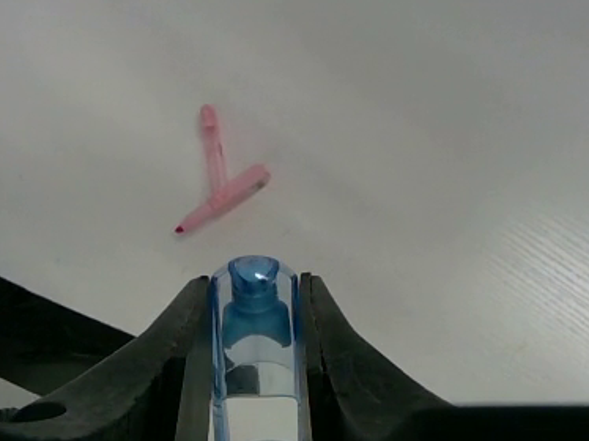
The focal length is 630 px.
The spot at (402, 277) lies at roughly 426 millimetres from the camera.
As far as I can tell, the spot at (369, 114) is 459 millimetres from the camera.
The distance from the camera to the spot at (465, 284) is 417 millimetres.
The spot at (194, 62) lies at roughly 497 millimetres from the camera.
